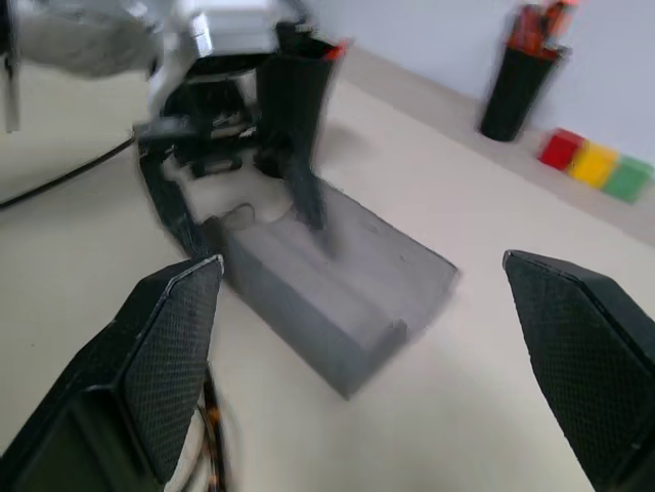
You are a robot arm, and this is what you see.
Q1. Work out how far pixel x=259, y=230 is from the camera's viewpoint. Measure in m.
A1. The camera is 0.317 m from pixel x=259, y=230.

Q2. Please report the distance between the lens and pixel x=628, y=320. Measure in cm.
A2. Roughly 6.4 cm.

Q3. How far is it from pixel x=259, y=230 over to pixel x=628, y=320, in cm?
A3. Roughly 27.3 cm.

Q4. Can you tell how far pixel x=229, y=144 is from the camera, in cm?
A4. Roughly 24.6 cm from the viewpoint.

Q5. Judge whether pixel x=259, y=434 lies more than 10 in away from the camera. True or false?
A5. False

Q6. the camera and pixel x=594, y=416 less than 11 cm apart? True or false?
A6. True

